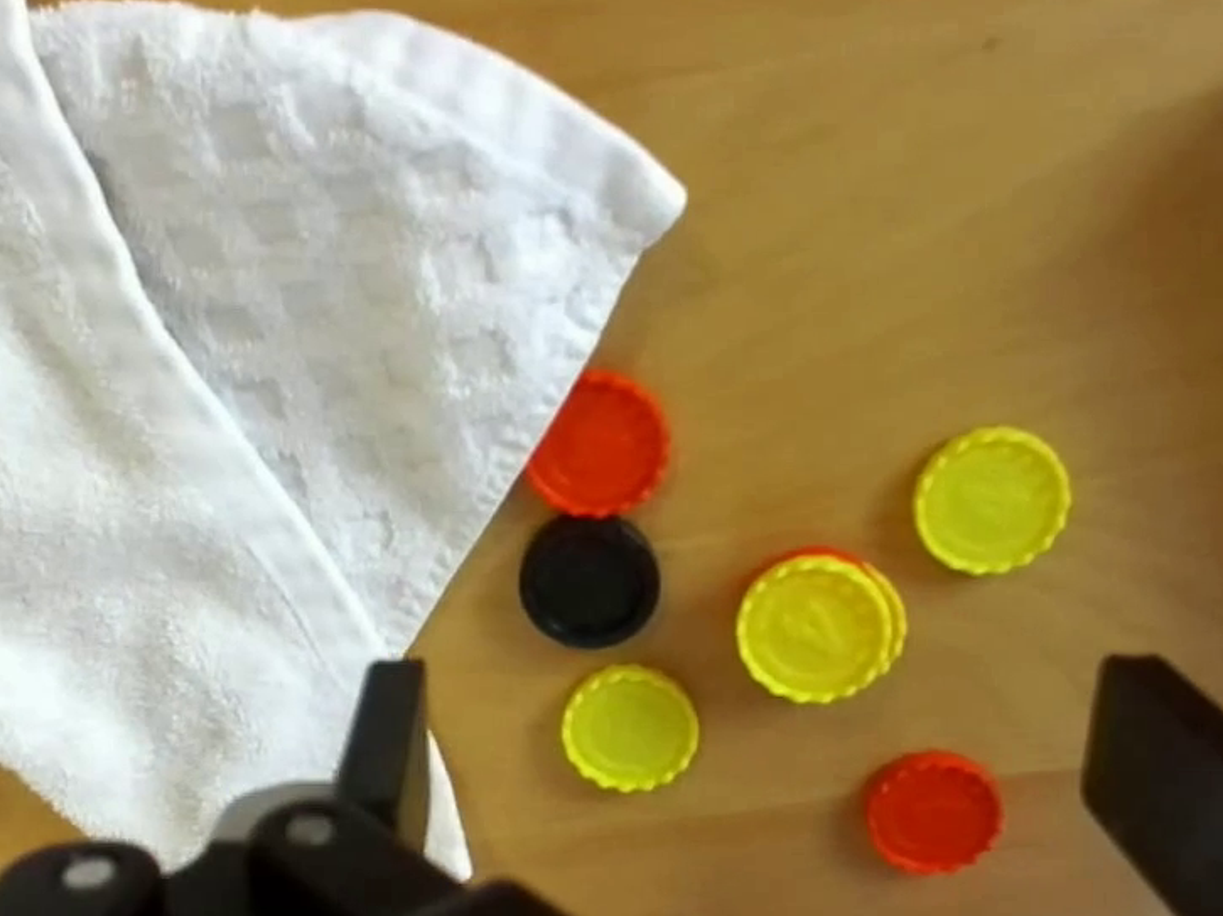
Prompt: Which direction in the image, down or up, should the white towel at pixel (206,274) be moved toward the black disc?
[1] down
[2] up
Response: [1] down

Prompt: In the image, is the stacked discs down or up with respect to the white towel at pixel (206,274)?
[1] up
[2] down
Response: [2] down

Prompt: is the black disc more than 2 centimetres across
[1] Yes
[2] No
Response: [1] Yes

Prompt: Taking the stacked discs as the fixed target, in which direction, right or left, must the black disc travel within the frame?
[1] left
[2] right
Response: [2] right

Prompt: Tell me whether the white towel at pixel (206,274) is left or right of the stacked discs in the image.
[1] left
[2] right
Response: [1] left

